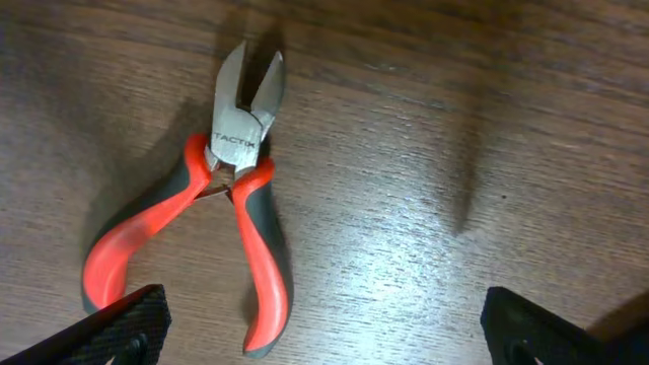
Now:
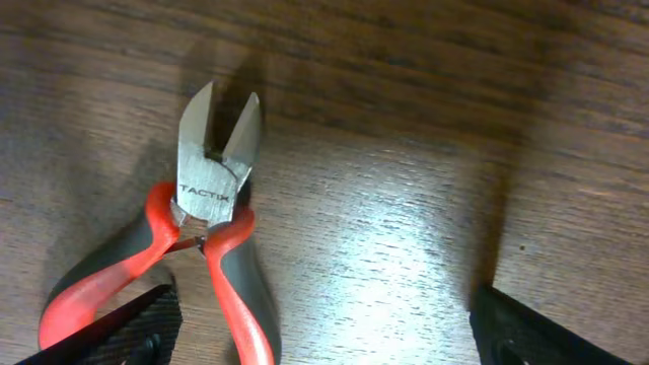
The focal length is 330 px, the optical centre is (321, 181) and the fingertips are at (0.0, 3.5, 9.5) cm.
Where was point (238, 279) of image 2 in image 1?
[260, 219]
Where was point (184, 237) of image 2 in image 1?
[213, 183]
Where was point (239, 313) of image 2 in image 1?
[260, 255]
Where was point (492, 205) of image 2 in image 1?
[477, 157]
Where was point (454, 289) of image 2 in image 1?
[446, 237]
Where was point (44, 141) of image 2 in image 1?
[96, 100]
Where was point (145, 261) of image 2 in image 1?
[180, 202]
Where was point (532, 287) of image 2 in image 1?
[515, 235]
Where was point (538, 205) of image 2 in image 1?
[517, 157]
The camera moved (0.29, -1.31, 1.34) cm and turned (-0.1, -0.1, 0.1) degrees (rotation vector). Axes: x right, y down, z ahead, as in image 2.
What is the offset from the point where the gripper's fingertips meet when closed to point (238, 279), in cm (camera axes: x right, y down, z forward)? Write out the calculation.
Match in image 1: (260, 219)
Lens distortion: small
Corrected for the turn = (260, 219) rotated by (0.1, 0.1, -0.1) degrees = (261, 219)
Parallax in y = 219 - 279 = -60 px
Pixels from centre = 219 - 181 = 38 px
Depth = (focal length · move down - pixels from centre · move ahead) / parallax = (330 · (-1.31) - 38 · 1.34) / (-60) = (-432.3 - 50.92) / (-60) = -483.22 / (-60) = 8.1 cm
Right of the camera = (x - centre x) · depth / focal length = (238 - 321) · 8.1 / 330 = -2.0 cm
Down from the camera = (y - centre y) · depth / focal length = (279 - 181) · 8.1 / 330 = 2.4 cm
From the fingertips = (right, down, depth) - fingertips = (-2.0, 2.4, 8.1) - (0.0, 3.5, 9.5) = (-2.0, -1.1, -1.4) cm
Would the fingertips close on that exact spot? maybe
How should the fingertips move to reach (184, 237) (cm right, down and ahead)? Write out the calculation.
Match in image 1: (213, 183)
Lens distortion: small
Corrected for the turn = (213, 183) rotated by (0.1, 0.1, -0.1) degrees = (214, 183)
Parallax in y = 183 - 237 = -54 px
Pixels from centre = 183 - 181 = 2 px
Depth = (focal length · move down - pixels from centre · move ahead) / parallax = (330 · (-1.31) - 2 · 1.34) / (-54) = (-432.3 - 2.68) / (-54) = -434.98 / (-54) = 8.1 cm
Right of the camera = (x - centre x) · depth / focal length = (184 - 321) · 8.1 / 330 = -3.4 cm
Down from the camera = (y - centre y) · depth / focal length = (237 - 181) · 8.1 / 330 = 1.4 cm
From the fingertips = (right, down, depth) - fingertips = (-3.4, 1.4, 8.1) - (0.0, 3.5, 9.5) = (-3.4, -2.1, -1.4) cm
Would the fingertips close on that exact spot? no
